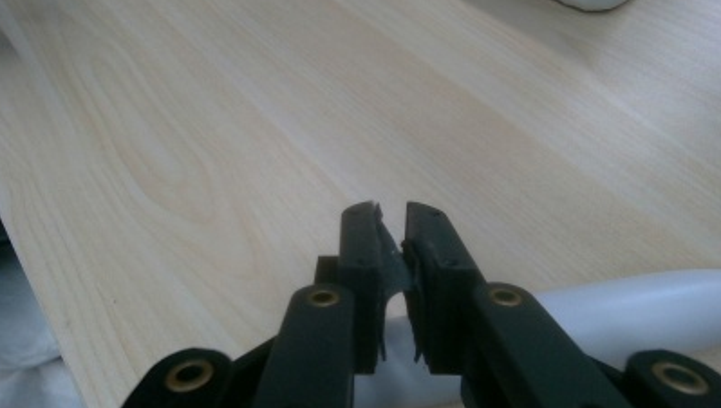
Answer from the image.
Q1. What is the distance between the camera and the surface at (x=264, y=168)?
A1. Estimated at 6.4 inches.

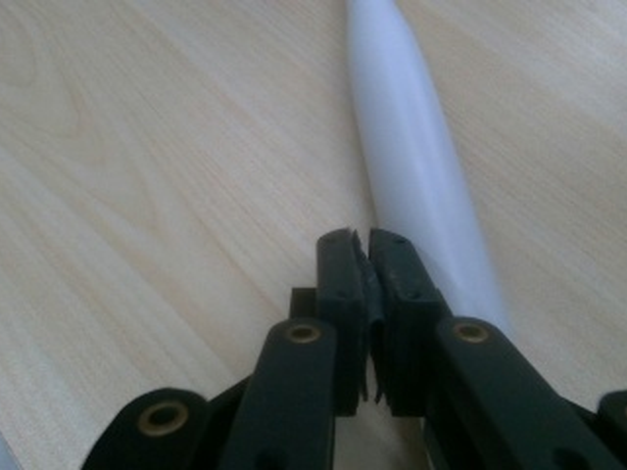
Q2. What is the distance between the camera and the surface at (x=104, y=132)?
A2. Estimated at 5.6 inches.

